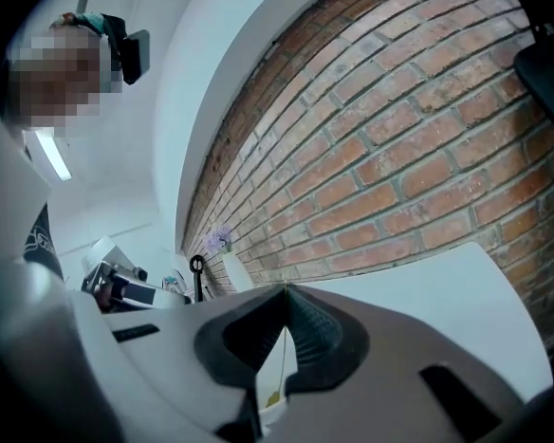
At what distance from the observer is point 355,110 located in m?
0.234

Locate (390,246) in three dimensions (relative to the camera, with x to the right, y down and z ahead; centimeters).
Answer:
(25.4, 5.8, 26.8)

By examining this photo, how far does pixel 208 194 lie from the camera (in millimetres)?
851

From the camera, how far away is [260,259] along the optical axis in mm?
638

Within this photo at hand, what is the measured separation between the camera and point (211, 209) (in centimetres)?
88.3

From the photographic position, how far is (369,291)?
30.5 centimetres

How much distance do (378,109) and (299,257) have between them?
0.457 metres

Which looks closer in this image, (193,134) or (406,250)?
(406,250)

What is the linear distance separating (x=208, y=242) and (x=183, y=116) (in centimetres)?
57.7

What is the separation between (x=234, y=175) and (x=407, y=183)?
595mm

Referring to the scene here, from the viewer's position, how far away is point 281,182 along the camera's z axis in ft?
1.413

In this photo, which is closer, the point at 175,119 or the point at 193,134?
the point at 193,134

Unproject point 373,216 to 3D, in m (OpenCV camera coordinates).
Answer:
(0.213, -0.009, 0.280)

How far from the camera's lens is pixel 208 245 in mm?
532

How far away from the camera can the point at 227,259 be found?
565 millimetres

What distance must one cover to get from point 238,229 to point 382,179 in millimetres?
622

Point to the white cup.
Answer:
(272, 417)

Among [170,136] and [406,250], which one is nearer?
[406,250]
